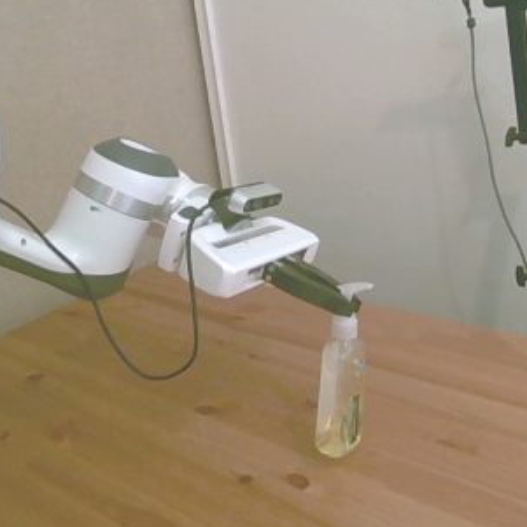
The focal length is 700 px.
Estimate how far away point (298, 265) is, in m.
0.770
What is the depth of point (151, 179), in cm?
74.3
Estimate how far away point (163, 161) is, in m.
0.768
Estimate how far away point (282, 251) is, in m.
0.778
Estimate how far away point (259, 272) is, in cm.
75.8
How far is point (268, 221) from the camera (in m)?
0.850
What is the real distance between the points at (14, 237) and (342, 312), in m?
0.337
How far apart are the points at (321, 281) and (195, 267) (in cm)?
13.8
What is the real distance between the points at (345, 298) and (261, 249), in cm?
10.6
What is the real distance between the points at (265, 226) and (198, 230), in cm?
12.3
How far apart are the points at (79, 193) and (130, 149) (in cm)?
7.1
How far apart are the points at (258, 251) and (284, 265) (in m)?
0.033
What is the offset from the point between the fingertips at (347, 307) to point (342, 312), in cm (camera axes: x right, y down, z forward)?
-0.6, 0.5, -0.5
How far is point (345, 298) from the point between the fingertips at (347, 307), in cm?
1.2
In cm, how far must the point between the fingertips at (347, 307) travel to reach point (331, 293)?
2.3
